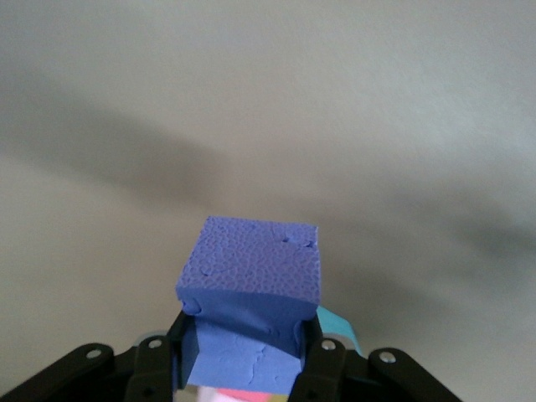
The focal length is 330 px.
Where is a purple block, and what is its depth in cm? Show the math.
Position in the image: (249, 278)
Opposite edges: (180, 299), (315, 310)
Size in pixels = √((315 - 180)² + (310 - 299)²) = 135 px
Actual size ≈ 5.6 cm
Depth = focal length × actual size / size in pixels = 330 × 5.6 / 135 = 13.7 cm
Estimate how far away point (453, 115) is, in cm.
30.8
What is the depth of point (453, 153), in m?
0.32
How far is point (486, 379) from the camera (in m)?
0.47
